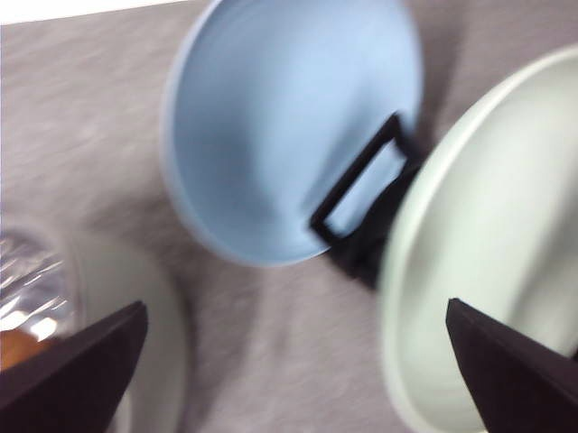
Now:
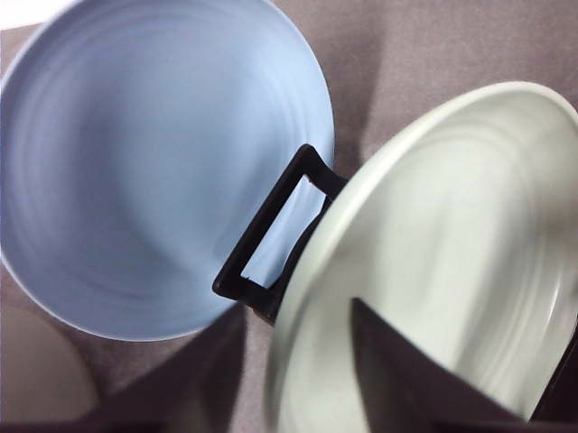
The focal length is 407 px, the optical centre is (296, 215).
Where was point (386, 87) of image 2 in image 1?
[464, 76]
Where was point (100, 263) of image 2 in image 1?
[220, 191]
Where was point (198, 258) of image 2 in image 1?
[288, 204]
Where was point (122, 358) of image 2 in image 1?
[204, 290]
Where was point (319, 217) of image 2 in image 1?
[395, 182]
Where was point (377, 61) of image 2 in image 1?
[457, 53]
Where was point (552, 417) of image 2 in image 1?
out of view
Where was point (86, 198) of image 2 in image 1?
[219, 133]
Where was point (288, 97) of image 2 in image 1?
[383, 72]
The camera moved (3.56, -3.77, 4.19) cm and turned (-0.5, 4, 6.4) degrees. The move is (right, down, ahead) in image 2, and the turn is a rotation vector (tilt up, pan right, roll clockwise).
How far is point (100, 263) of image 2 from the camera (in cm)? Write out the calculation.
In image 1: (220, 191)
Lens distortion: small
Corrected for the turn = (220, 191) rotated by (0.5, -4, -6.4) degrees = (188, 197)
Parallax in x = 188 - 100 = 88 px
Pixels from centre = 188 - 296 = -108 px
Depth = (focal length * move right - pixels from centre * move ahead) / parallax = (407 * 3.56 - (-108) * 4.19) / 88 = (1448.92 - (-452.52)) / 88 = 1901.44 / 88 = 21.6 cm
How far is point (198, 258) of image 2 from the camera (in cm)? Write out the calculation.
In image 1: (288, 204)
Lens distortion: small
Corrected for the turn = (288, 204) rotated by (0.5, -4, -6.4) degrees = (258, 203)
Parallax in x = 258 - 198 = 60 px
Pixels from centre = 258 - 296 = -38 px
Depth = (focal length * move right - pixels from centre * move ahead) / parallax = (407 * 3.56 - (-38) * 4.19) / 60 = (1448.92 - (-159.22)) / 60 = 1608.14 / 60 = 26.8 cm
